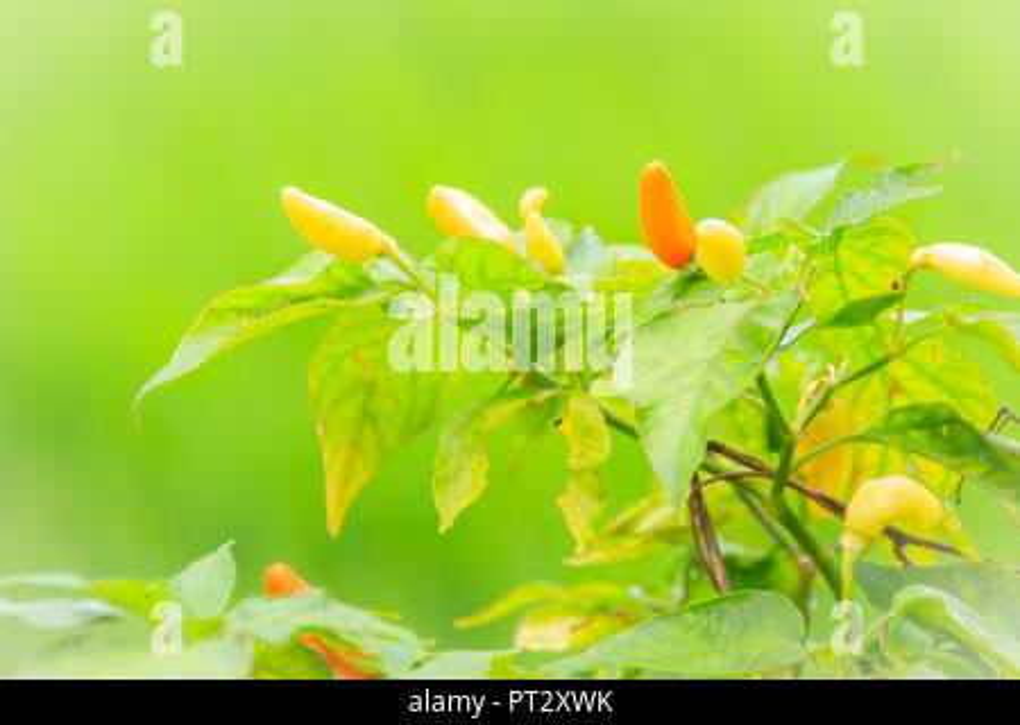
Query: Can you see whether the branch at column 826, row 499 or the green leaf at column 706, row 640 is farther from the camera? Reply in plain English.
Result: Of the branch at column 826, row 499 and the green leaf at column 706, row 640, the one farther from the camera is the branch.
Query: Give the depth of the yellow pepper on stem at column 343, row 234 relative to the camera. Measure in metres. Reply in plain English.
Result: The picture puts the yellow pepper on stem at column 343, row 234 at a depth of 0.375 meters.
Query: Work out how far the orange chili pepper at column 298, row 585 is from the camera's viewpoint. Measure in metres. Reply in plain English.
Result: Measured from the camera, the orange chili pepper at column 298, row 585 is 0.398 meters away.
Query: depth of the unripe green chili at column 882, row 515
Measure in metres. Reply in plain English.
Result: In this image, the depth of the unripe green chili at column 882, row 515 is roughly 0.350 meters.
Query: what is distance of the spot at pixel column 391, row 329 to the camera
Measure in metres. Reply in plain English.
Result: Along the camera's viewing axis, the spot at pixel column 391, row 329 is 0.400 meters out.
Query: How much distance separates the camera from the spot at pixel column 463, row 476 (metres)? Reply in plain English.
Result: By my estimate, the spot at pixel column 463, row 476 is 0.368 meters from the camera.
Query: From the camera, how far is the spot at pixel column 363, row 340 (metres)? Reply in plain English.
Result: The spot at pixel column 363, row 340 lies at roughly 0.402 meters from the camera.
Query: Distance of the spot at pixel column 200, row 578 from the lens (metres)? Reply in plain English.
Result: From the viewpoint of this photo, the spot at pixel column 200, row 578 is 0.358 meters away.
